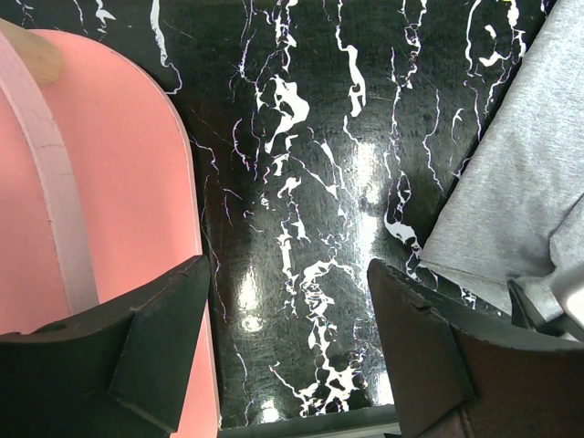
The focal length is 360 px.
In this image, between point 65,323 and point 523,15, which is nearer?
point 65,323

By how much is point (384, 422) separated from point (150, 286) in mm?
335

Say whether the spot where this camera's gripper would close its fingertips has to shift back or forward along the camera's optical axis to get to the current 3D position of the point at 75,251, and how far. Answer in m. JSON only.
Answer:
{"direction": "back", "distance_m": 0.045}

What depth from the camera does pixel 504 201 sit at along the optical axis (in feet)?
0.981

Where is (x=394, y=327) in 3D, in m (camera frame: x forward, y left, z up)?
(0.118, -0.034, -0.035)

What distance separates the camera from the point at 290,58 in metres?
0.269

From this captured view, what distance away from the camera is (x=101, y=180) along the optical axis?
0.254 metres

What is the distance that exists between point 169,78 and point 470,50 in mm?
233

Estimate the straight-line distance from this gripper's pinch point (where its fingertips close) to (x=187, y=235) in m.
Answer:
0.141

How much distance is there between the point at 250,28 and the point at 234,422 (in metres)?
0.348

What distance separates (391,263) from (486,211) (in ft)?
0.302

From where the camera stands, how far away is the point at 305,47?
0.268 meters

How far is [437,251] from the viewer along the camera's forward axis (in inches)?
12.03

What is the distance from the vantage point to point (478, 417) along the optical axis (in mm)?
67

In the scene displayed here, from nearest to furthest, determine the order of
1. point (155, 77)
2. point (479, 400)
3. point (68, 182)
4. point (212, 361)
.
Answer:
1. point (479, 400)
2. point (68, 182)
3. point (155, 77)
4. point (212, 361)

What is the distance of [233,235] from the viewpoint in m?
0.299

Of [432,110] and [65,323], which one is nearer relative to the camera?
[65,323]

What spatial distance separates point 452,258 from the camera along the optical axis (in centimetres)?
30.6

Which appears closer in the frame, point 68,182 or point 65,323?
point 65,323

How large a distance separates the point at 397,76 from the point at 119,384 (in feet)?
0.906

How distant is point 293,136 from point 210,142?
6.6cm

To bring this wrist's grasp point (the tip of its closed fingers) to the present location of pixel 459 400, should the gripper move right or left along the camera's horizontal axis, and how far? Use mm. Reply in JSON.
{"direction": "right", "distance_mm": 36}

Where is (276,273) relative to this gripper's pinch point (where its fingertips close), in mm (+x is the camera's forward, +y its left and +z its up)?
(159, 13, -25)

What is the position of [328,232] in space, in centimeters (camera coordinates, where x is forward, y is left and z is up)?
(30.2, -3.0, -0.8)

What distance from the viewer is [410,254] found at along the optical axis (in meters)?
0.312

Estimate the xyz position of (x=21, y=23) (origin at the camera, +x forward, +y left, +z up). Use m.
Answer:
(0.254, 0.195, 0.143)

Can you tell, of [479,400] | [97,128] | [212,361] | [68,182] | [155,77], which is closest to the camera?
[479,400]
